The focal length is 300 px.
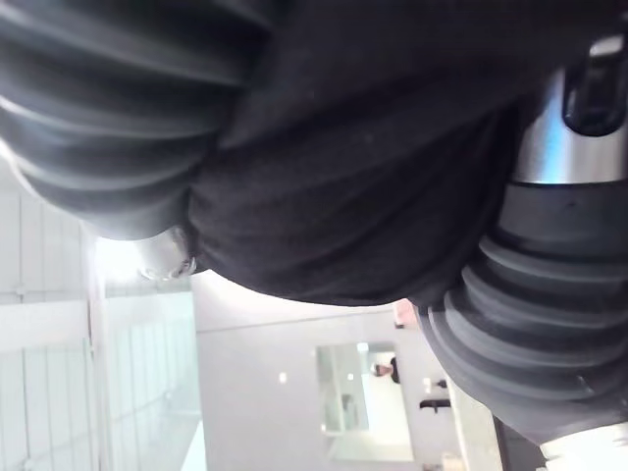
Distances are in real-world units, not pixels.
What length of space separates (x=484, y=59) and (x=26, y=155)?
112mm

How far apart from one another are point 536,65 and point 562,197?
0.051 meters

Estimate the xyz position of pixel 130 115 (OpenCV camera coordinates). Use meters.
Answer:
(-0.033, -0.025, 0.056)

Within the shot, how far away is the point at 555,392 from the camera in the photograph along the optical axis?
0.106 m

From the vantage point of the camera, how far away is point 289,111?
0.076 m

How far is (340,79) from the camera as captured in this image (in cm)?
7.1

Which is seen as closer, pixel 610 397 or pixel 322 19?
pixel 322 19

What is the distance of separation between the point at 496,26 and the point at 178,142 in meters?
0.084

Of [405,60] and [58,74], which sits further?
[405,60]

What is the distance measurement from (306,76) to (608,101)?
104mm

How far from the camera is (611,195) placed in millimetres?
104

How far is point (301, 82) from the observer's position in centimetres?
7.1

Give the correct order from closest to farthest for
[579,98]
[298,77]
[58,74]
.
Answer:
[58,74] < [298,77] < [579,98]

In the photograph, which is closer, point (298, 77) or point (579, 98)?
point (298, 77)

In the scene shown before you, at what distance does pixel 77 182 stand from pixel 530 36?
0.117 m

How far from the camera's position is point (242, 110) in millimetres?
77

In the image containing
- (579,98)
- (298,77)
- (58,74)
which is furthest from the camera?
(579,98)

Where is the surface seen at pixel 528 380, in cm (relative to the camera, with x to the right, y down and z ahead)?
(8.2, 4.9, 10.9)

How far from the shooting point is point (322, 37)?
0.064m

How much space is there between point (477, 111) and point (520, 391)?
105 mm

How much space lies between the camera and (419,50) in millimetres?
74

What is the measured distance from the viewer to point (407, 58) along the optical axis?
7.5 centimetres

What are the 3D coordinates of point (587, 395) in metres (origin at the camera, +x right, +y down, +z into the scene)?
(0.104, 0.055, 0.108)
